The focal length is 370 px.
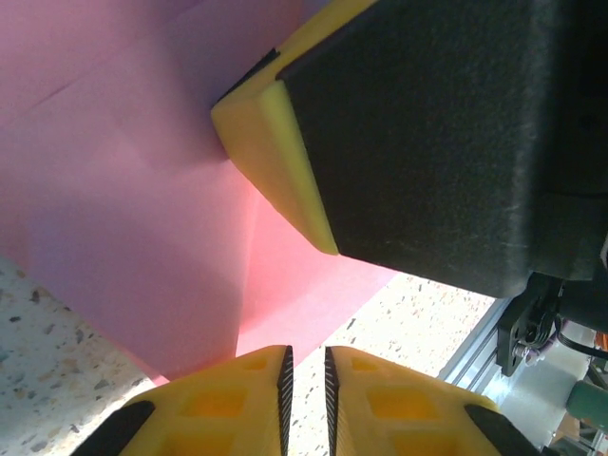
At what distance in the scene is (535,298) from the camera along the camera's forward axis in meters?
0.288

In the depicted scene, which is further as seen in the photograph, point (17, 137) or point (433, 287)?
point (433, 287)

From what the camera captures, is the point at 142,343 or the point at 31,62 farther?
the point at 142,343

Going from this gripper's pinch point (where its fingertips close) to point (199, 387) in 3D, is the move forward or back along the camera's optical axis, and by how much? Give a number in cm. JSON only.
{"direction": "back", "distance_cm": 2.5}

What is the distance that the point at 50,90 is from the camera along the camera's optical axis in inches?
2.59

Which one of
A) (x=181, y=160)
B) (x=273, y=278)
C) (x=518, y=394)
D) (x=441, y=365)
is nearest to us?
(x=181, y=160)

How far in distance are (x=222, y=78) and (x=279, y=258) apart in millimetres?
54

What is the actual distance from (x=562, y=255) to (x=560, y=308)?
0.310 metres

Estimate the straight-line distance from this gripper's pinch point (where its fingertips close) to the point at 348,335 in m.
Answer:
0.059

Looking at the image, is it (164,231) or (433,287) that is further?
(433,287)

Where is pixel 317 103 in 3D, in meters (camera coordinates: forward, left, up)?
(0.051, -0.002, 0.017)

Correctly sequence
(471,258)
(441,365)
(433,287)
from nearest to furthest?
(471,258) → (433,287) → (441,365)

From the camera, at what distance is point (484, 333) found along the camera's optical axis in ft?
0.856

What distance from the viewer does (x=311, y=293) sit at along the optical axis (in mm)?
127

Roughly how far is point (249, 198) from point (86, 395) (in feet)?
0.200

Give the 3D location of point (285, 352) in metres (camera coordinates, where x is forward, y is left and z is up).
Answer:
(0.084, 0.004, -0.028)

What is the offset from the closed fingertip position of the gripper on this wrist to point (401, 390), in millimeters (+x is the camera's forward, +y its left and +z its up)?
(-24, -17, 4)

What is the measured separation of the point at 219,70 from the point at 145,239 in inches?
1.68

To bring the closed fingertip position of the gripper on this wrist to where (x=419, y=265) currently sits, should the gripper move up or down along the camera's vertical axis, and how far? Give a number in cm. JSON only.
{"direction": "up", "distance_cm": 2.7}

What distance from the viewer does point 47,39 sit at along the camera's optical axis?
0.064 meters

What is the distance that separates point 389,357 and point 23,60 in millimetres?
172

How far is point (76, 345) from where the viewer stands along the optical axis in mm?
81

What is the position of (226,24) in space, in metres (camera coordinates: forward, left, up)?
(0.083, 0.018, 0.046)

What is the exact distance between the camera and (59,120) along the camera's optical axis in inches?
2.67

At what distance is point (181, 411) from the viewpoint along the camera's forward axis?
0.200 ft

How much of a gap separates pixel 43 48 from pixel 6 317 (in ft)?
0.166

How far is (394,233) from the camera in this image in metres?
0.063
